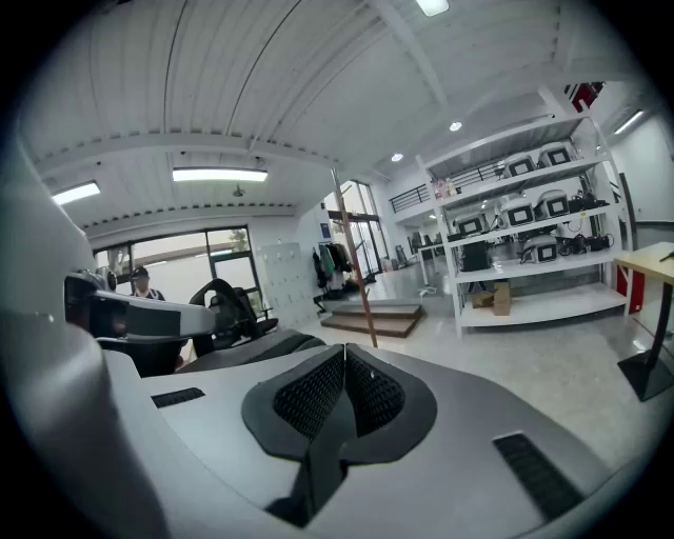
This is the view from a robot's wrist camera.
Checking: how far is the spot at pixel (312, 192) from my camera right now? That's 129.7 in.
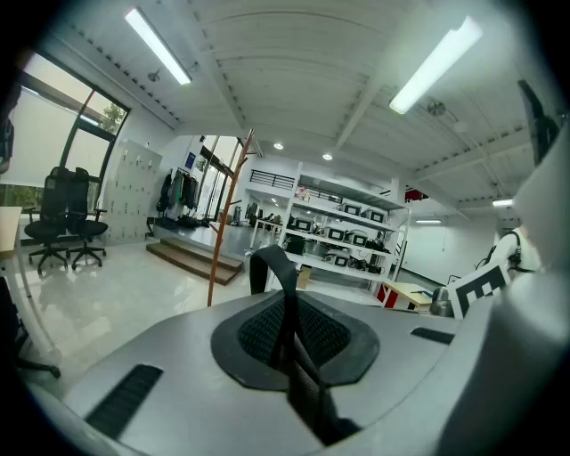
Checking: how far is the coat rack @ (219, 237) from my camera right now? That's 33.4 in.
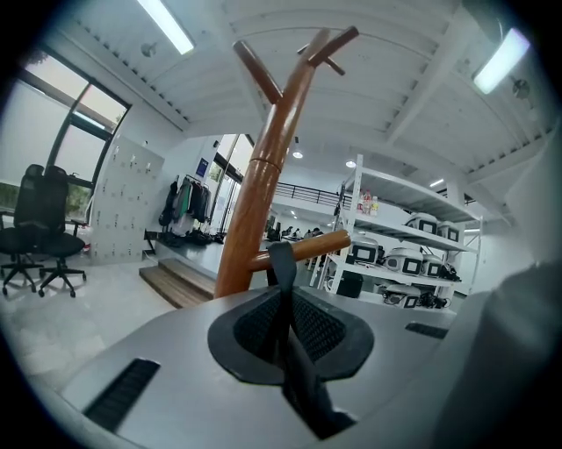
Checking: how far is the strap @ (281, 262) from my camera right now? That's 4.0 in.
